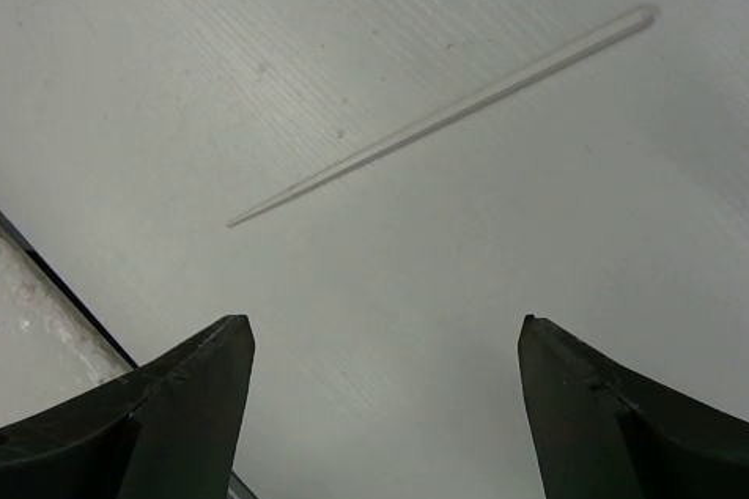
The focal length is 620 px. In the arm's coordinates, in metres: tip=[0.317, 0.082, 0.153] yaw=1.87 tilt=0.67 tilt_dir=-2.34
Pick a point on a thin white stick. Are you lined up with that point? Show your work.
Thin white stick: pixel (641, 18)
Going straight down, the gripper lands at: (505, 203)
Gap right in the picture: about 0.050 m
Gap up in the picture: about 0.079 m
Picture right, in the arm's axes = (cos(yaw), sin(yaw)) = (cos(1.87), sin(1.87)) = (-0.295, 0.956)
Picture up, in the arm's axes = (-sin(yaw), cos(yaw)) = (-0.956, -0.295)
Move = gap right * picture right + gap up * picture up = 0.050 * (-0.295, 0.956) + 0.079 * (-0.956, -0.295) = (-0.090, 0.024) m
Target = tip + move = (0.317, 0.082) + (-0.090, 0.024) = (0.227, 0.106) m
Length of the move = sqrt((-0.090)^2 + 0.024^2) = 0.093 m
Lined up (within 0.02 m)? 0.093 >= 0.02, so no
